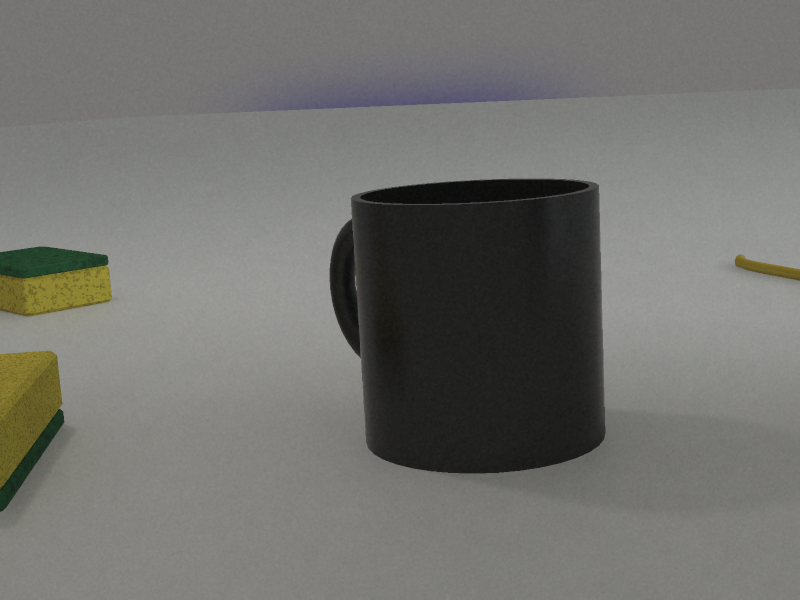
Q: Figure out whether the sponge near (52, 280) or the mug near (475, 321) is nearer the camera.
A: The mug
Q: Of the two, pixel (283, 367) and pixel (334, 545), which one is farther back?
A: Pixel (283, 367)
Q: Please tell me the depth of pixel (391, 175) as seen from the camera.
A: 1532 mm
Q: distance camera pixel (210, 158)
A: 2137 mm
